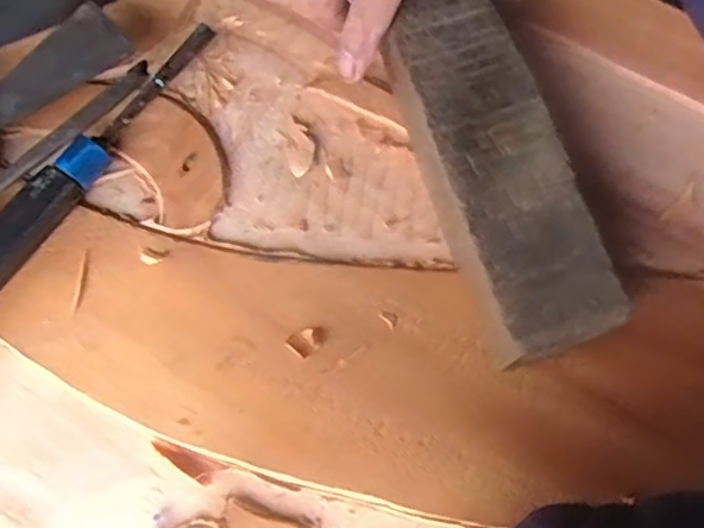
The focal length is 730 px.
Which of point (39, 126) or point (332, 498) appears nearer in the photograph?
point (332, 498)

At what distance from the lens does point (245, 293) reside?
0.348 meters

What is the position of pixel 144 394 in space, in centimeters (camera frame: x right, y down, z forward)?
(-9.7, 6.1, 33.5)

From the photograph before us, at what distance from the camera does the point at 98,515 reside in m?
0.322

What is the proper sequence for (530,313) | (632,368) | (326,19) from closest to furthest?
(530,313) < (632,368) < (326,19)

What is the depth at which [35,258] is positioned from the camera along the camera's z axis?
0.355 m

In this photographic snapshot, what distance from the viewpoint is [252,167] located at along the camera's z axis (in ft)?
1.222

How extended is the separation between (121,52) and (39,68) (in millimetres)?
40

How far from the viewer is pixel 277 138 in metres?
0.377

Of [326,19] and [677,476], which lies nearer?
[677,476]

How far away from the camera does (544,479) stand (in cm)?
32.1

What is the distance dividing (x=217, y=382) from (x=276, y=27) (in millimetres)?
192

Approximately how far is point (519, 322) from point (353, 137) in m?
0.135

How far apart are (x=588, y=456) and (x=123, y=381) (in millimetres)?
217

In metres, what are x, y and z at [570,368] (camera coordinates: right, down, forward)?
(0.101, 0.049, 0.336)

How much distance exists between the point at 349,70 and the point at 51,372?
20.2cm

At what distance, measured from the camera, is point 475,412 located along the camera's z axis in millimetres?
331

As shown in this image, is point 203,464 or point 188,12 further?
point 188,12

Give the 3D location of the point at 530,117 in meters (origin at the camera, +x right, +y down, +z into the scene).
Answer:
(0.080, -0.065, 0.332)

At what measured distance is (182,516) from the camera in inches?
12.69

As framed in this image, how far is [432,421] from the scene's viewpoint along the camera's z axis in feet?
1.083

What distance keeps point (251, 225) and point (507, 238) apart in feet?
0.417

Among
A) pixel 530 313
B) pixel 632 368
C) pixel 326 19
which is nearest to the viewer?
pixel 530 313
